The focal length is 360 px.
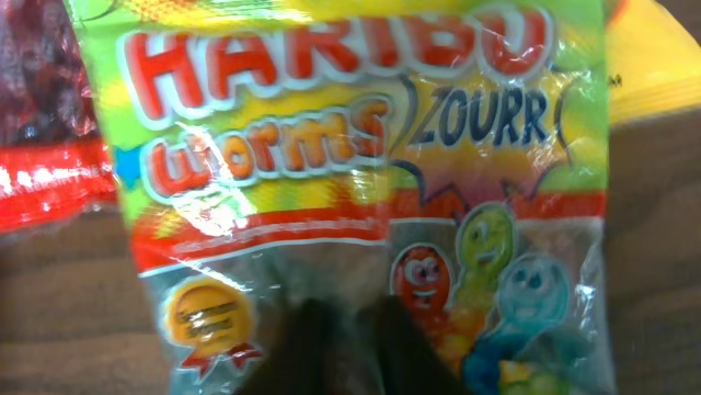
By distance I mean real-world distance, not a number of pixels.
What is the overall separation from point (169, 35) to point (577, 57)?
4.16 inches

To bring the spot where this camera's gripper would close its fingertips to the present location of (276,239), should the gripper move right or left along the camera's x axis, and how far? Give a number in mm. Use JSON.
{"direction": "left", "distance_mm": 18}

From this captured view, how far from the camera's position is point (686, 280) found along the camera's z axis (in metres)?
0.10

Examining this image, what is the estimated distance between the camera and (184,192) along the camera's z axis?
91mm

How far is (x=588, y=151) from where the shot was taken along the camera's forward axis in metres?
0.09

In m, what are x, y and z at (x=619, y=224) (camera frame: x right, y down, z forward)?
(0.085, 0.009, 0.110)

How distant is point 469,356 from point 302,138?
0.234 feet

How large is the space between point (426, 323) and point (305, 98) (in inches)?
2.59

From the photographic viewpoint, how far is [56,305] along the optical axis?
11.6cm

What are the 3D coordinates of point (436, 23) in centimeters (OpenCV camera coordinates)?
(2.3, -4.4, 9.0)

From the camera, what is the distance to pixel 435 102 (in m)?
0.09

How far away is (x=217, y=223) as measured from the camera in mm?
91

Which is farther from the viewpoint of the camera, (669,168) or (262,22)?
(669,168)

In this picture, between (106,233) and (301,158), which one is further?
(106,233)

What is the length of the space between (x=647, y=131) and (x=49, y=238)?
0.21 m

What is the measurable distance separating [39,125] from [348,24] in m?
0.10

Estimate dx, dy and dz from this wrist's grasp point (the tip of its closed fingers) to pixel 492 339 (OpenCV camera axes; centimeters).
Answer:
(3.9, 0.4, 0.0)

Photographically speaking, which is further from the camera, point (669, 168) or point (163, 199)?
point (669, 168)

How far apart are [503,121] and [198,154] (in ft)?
0.26

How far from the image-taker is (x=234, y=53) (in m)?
0.09

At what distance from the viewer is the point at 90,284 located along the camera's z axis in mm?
117

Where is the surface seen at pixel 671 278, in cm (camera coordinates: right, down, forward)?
(9.7, 2.5, 10.5)

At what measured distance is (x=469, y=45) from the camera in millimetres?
91

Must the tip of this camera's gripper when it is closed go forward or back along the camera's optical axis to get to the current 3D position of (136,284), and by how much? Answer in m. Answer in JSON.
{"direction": "forward", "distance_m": 0.020}

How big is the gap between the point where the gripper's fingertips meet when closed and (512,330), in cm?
4.5
